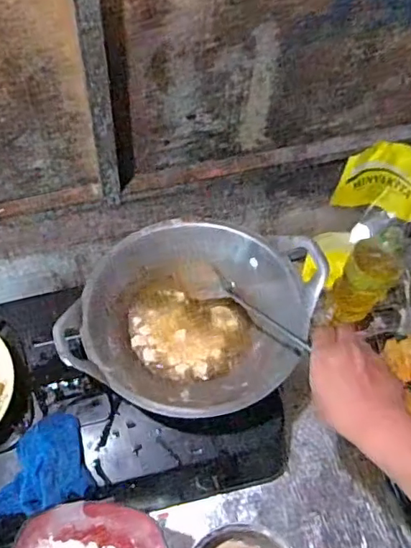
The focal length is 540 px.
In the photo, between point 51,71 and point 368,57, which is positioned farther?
point 368,57

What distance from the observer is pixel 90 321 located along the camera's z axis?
0.746 metres

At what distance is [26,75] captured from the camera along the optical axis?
716 mm

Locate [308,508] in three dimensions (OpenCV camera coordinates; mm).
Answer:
(162, 372, 842)

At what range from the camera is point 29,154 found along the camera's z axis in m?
0.836

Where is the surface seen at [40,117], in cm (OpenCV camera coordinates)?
(-23.9, -22.3, 78.4)

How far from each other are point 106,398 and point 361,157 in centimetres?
58.2

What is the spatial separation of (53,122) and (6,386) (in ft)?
1.283

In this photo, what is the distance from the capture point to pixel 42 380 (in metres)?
0.785

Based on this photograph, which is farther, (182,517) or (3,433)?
(182,517)

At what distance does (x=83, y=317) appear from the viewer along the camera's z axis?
0.743m

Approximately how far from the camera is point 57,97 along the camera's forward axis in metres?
0.759

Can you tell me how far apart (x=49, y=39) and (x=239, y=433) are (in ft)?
1.916

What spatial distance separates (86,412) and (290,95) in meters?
0.572

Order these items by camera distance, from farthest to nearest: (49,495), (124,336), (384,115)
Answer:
(384,115), (124,336), (49,495)

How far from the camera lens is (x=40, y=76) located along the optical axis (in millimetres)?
722

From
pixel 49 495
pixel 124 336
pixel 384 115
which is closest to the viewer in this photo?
pixel 49 495

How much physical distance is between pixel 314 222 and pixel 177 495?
21.21 inches

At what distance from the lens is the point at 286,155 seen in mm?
963

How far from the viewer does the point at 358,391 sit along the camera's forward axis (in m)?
0.517

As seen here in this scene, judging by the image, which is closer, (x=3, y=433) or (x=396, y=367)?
(x=3, y=433)

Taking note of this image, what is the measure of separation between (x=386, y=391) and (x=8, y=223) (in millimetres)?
663

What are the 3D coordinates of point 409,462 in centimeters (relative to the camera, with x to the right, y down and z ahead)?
(17.7, 16.6, 48.0)
